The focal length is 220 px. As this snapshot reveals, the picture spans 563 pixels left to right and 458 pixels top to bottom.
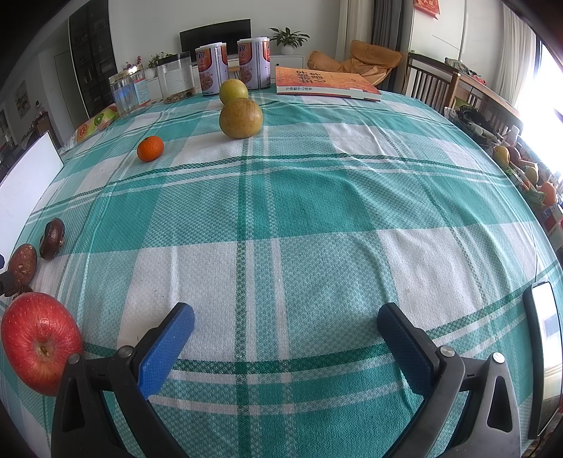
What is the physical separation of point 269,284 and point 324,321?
38 millimetres

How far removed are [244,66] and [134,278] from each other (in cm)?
43.4

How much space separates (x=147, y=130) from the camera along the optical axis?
0.906ft

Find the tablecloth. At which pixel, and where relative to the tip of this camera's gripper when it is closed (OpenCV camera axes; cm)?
[299,211], offset (1.0, -5.9, 2.7)

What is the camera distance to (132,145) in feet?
0.809

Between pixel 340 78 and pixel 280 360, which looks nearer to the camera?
pixel 280 360

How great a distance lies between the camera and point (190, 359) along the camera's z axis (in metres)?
0.095

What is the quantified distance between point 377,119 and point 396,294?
27.6 cm

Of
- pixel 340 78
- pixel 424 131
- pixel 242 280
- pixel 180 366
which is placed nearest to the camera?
pixel 180 366

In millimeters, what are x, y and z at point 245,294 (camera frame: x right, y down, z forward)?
(-23, 29, 120)

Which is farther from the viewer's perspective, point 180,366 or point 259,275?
point 259,275

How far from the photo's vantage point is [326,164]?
0.192 m

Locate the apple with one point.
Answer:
(40, 338)

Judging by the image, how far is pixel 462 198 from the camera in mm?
173

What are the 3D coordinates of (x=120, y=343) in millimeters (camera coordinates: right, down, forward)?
(-101, 62, 94)

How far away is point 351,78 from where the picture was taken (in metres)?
0.367

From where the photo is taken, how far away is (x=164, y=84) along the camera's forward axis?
1.096ft

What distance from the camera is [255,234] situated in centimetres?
14.5

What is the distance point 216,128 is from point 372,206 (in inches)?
8.65
